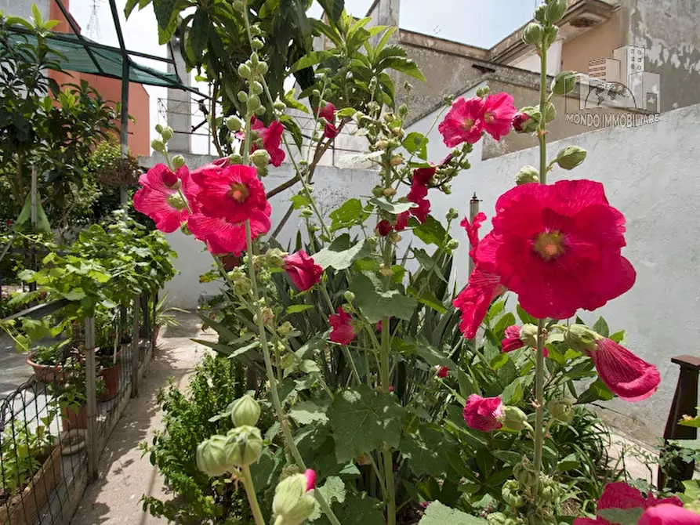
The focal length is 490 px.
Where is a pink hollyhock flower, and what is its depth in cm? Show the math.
Pixel: (558, 248)
Opposite edges: (497, 211), (629, 288)
Size in pixels = sqrt((629 - 497)^2 + (288 - 211)^2) = 153 px
True size: about 11.8 cm
Distance = focal length * true size / size in pixels = 490 * 11.8 / 153 = 37.8 cm
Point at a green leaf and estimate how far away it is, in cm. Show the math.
Pixel: (364, 421)
Opposite edges: (333, 437), (400, 405)
Size in pixels = sqrt((400 - 333)^2 + (437 - 405)^2) = 74 px
True size: about 8.6 cm
Distance = focal length * true size / size in pixels = 490 * 8.6 / 74 = 56.9 cm
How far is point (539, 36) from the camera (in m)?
0.451
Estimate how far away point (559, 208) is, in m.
0.385
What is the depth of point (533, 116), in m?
0.441
